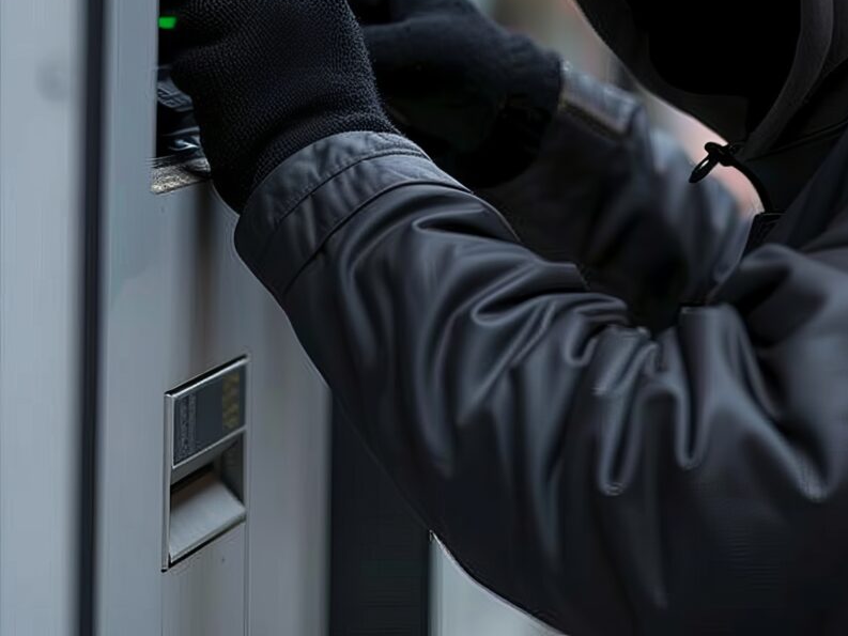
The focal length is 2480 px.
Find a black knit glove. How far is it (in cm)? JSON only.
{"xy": [264, 57], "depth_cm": 131.1}
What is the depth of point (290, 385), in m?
1.524
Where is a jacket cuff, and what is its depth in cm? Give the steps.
Position in the image: (343, 190)
Endpoints: (240, 254), (413, 142)
Size in pixels = sqrt((413 - 240)^2 + (254 - 142)^2) = 206 px
Real size ≈ 10.7 cm
Depth = focal length * real size / size in pixels = 2480 * 10.7 / 206 = 128.8 cm
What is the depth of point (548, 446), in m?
1.210
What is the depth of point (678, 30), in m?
1.454
